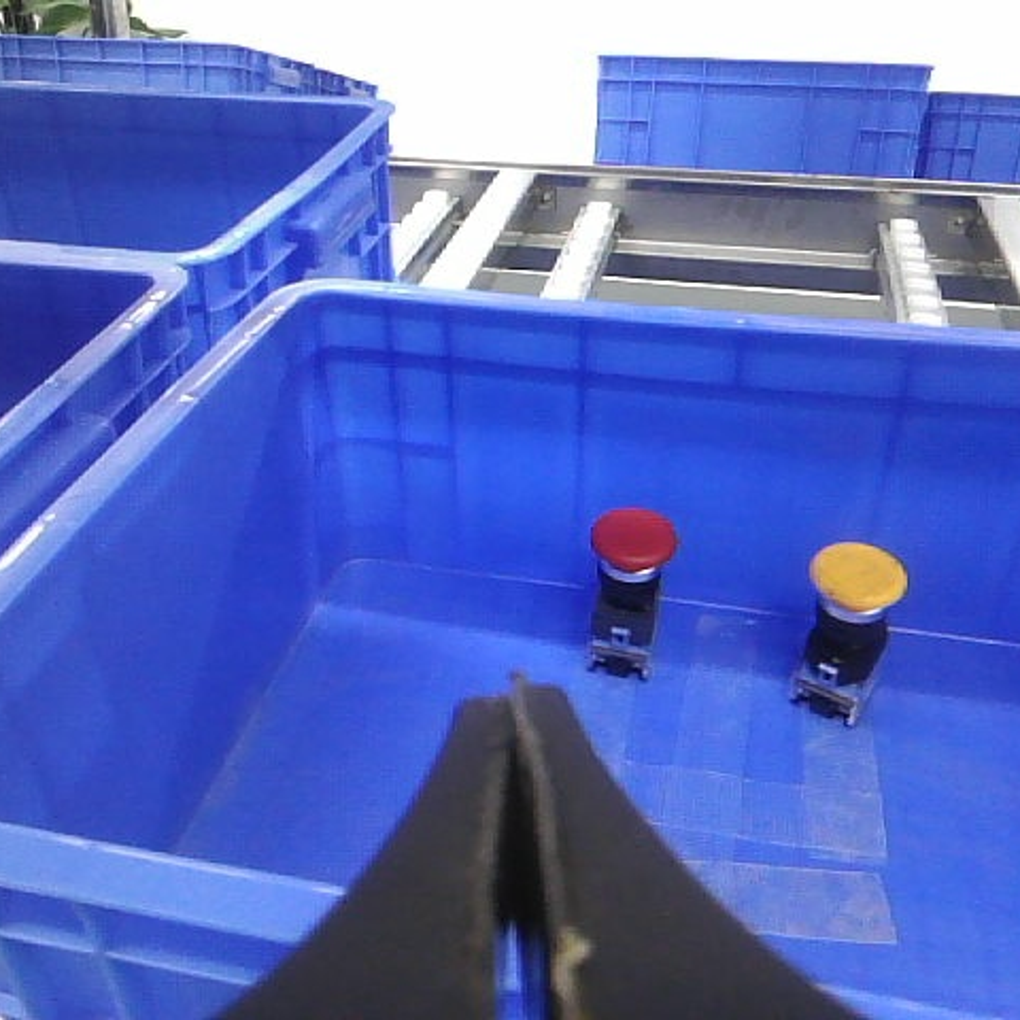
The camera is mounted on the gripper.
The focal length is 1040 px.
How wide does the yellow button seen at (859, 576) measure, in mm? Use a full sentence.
A gripper closing on the yellow button seen at (859, 576) needs an opening of about 38 millimetres.
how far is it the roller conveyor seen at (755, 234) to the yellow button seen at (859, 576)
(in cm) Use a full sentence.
The 3D distance between the roller conveyor seen at (755, 234) and the yellow button seen at (859, 576) comes to 79.2 centimetres.
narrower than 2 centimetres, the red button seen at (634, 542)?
No.
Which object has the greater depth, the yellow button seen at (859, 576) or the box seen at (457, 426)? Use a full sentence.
Between the yellow button seen at (859, 576) and the box seen at (457, 426), the one lying at greater depth is the box.
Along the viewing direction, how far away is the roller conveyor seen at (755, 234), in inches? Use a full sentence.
The roller conveyor seen at (755, 234) is at a depth of 44.9 inches.
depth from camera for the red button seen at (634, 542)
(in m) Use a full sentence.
The red button seen at (634, 542) appears at a camera distance of 0.445 metres.
